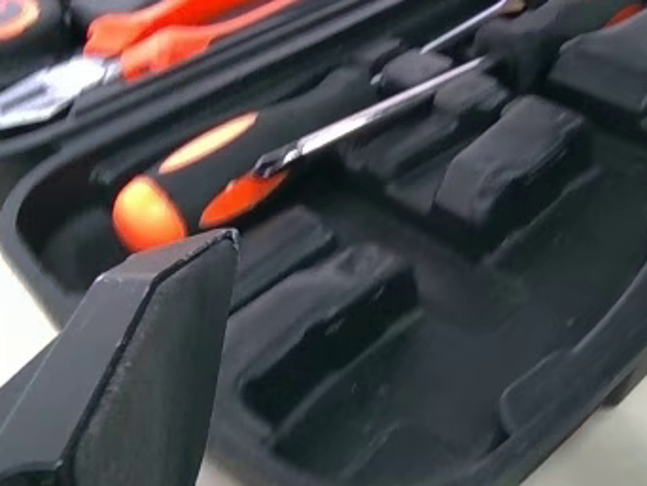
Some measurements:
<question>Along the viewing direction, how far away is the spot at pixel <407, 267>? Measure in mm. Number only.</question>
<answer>168</answer>
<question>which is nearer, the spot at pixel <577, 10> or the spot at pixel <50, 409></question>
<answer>spot at pixel <50, 409></answer>
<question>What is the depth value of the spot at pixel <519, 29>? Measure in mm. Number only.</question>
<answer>234</answer>
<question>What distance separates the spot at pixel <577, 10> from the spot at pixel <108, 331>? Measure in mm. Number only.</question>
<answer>215</answer>
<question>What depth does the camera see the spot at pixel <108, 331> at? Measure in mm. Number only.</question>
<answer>74</answer>
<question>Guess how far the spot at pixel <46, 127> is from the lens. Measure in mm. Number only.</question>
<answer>223</answer>
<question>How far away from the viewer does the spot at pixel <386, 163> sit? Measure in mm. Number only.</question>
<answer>195</answer>
